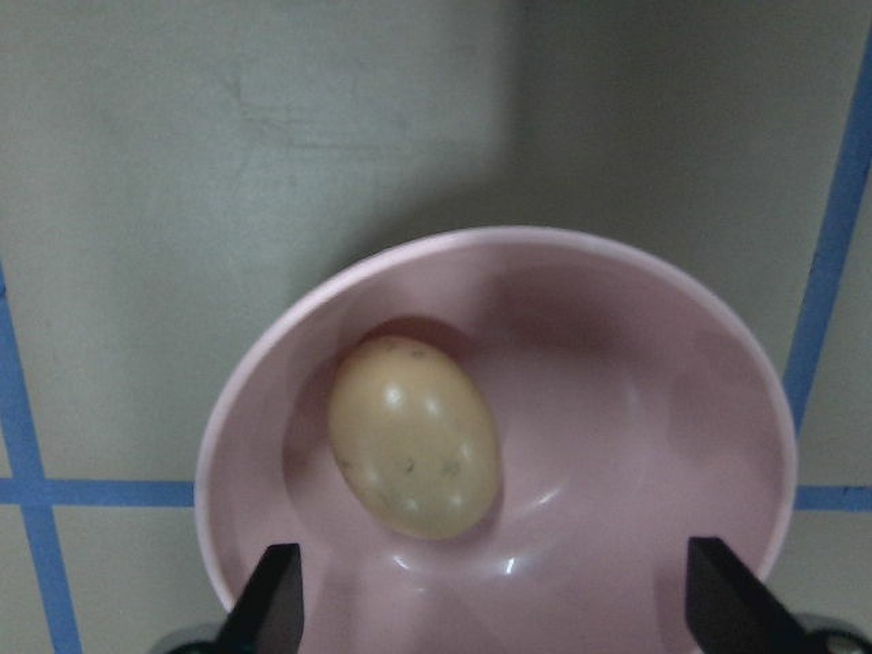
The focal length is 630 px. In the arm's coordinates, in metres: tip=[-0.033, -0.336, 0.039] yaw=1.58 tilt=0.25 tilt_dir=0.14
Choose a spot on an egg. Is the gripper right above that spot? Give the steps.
Egg: at (413, 432)
Spot straight below the gripper: (473, 461)
Error right in the image ≈ -0.019 m
Error up in the image ≈ 0.032 m
Image right, in the arm's axes = (cos(yaw), sin(yaw)) = (cos(1.58), sin(1.58)) = (-0.009, 1.000)
Image up, in the arm's axes = (-sin(yaw), cos(yaw)) = (-1.000, -0.009)
Move = error right · image right + error up · image up = -0.019 · (-0.009, 1.000) + 0.032 · (-1.000, -0.009) = (-0.032, -0.019) m
Goal = tip + move = (-0.033, -0.336) + (-0.032, -0.019) = (-0.065, -0.355) m
Length of the move = √((-0.032)² + (-0.019)²) = 0.037 m
Lined up (within 0.02 m)? 0.037 ≥ 0.02, so no
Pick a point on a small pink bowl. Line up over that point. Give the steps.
Small pink bowl: at (636, 401)
Spot straight below the gripper: (473, 461)
Error right in the image ≈ 0.043 m
Error up in the image ≈ 0.030 m
Image right, in the arm's axes = (cos(yaw), sin(yaw)) = (cos(1.58), sin(1.58)) = (-0.009, 1.000)
Image up, in the arm's axes = (-sin(yaw), cos(yaw)) = (-1.000, -0.009)
Move = error right · image right + error up · image up = 0.043 · (-0.009, 1.000) + 0.030 · (-1.000, -0.009) = (-0.030, 0.043) m
Goal = tip + move = (-0.033, -0.336) + (-0.030, 0.043) = (-0.063, -0.293) m
Length of the move = √((-0.030)² + 0.043²) = 0.052 m
Lined up before moving (within 0.02 m)? 0.052 ≥ 0.02, so no
